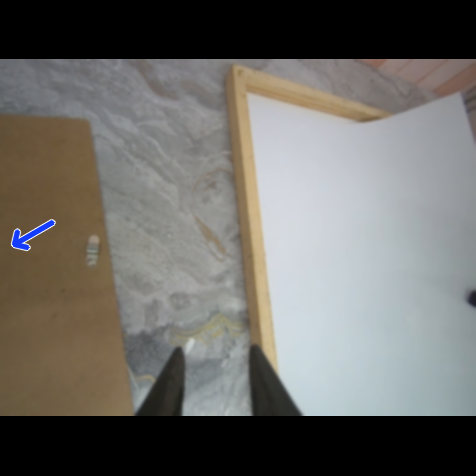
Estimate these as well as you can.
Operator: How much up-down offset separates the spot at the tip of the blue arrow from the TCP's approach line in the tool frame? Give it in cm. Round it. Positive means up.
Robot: +2
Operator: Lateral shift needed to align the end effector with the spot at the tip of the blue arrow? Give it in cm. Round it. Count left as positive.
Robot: +14
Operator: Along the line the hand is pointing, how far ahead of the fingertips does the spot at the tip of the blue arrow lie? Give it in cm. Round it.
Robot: 7
